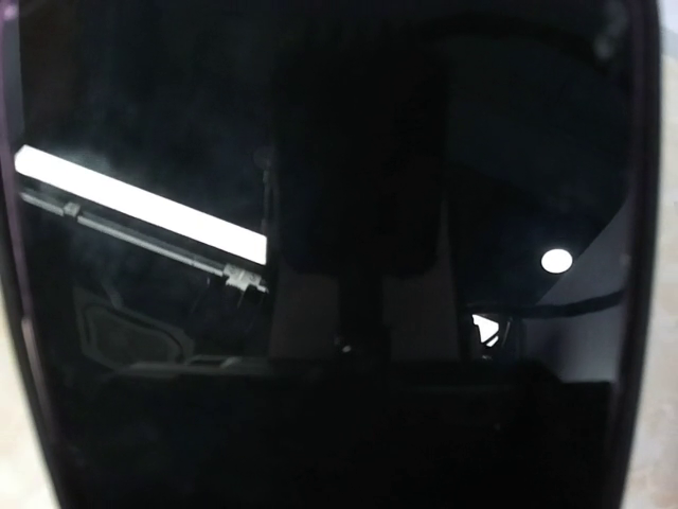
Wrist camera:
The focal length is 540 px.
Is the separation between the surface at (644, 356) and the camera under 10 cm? nope
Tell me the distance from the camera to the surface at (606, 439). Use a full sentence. The distance between the camera and the surface at (606, 439) comes out to 18 cm.
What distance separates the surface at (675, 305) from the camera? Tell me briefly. The depth of the surface at (675, 305) is 20 cm.
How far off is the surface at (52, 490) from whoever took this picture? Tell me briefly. The surface at (52, 490) sits 15 cm from the camera.
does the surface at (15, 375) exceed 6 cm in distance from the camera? yep
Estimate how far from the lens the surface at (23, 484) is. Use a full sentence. The surface at (23, 484) has a depth from the camera of 15 cm.
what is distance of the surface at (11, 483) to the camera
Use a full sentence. Along the camera's viewing axis, the surface at (11, 483) is 15 cm out.
